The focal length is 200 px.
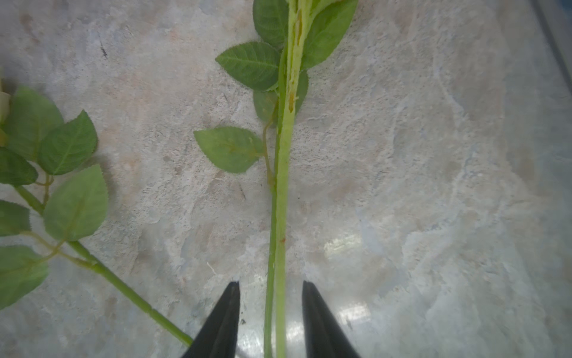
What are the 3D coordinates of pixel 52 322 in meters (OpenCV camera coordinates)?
(-0.183, 0.113, 0.167)

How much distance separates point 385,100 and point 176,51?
16.6 centimetres

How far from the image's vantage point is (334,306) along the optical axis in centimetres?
14.7

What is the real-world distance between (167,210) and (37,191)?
0.118 m

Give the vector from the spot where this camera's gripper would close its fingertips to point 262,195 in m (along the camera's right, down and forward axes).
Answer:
(-0.005, -0.038, 0.059)

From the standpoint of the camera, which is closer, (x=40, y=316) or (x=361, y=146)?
(x=361, y=146)

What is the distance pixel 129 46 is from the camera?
0.544ft

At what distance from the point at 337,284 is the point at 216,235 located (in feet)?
0.318

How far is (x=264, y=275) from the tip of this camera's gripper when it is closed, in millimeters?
60

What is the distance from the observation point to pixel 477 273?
13.8 centimetres

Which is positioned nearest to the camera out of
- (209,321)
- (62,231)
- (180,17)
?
(209,321)

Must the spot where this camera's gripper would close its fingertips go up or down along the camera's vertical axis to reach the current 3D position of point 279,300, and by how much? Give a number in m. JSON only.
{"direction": "down", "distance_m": 0.034}

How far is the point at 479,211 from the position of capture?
13.9 centimetres

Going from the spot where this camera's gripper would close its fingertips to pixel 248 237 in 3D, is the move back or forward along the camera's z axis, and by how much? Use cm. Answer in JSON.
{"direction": "forward", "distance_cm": 5.9}

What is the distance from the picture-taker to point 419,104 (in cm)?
14.4

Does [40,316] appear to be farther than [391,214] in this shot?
Yes

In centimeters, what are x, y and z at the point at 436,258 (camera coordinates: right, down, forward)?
(11.8, 5.3, 14.1)

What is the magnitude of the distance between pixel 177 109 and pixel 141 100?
3.2 cm

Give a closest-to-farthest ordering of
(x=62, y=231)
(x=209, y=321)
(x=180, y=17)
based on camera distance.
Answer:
(x=209, y=321) < (x=62, y=231) < (x=180, y=17)

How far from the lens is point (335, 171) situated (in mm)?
148

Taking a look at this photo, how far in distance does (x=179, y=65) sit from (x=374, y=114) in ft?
0.510

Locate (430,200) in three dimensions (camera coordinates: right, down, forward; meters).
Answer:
(0.114, 0.014, 0.142)

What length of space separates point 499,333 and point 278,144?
19.4 cm

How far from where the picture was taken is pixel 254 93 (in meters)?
0.155

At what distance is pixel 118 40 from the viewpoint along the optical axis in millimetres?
167

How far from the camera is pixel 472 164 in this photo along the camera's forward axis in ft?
0.459
